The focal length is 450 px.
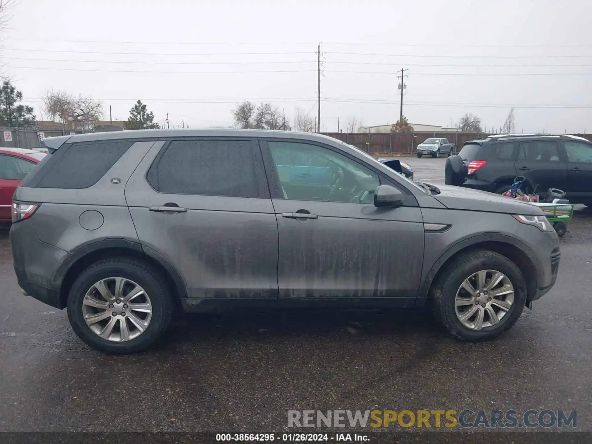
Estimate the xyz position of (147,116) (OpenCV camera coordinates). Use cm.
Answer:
(-1495, -1062, 4553)

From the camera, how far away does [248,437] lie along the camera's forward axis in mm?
2697

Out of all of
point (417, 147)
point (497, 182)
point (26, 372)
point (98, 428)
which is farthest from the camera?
point (417, 147)

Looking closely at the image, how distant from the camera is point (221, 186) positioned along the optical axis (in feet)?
12.2

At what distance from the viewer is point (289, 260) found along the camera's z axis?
12.1ft

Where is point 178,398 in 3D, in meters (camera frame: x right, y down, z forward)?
(-0.81, 1.21, 3.09)

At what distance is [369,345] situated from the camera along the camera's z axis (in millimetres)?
3863

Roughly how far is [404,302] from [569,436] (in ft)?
4.85

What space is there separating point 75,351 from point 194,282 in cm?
120

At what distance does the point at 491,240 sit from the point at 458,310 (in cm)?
66

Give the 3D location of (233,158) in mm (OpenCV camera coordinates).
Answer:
(-523, -531, 3799)

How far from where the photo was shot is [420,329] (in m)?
4.21

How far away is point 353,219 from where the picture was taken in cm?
368

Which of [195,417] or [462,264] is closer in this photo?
[195,417]

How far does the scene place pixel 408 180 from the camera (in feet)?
12.7

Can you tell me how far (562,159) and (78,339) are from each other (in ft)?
31.7

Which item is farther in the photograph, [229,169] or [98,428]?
[229,169]

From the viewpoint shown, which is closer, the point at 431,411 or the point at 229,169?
the point at 431,411

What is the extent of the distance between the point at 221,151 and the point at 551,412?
3.06 meters

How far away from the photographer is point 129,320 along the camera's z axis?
368cm

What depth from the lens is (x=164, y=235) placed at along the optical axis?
3.60 metres

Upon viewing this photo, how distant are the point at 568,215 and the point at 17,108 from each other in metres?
39.3

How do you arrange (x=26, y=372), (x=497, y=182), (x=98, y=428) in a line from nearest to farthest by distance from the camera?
1. (x=98, y=428)
2. (x=26, y=372)
3. (x=497, y=182)
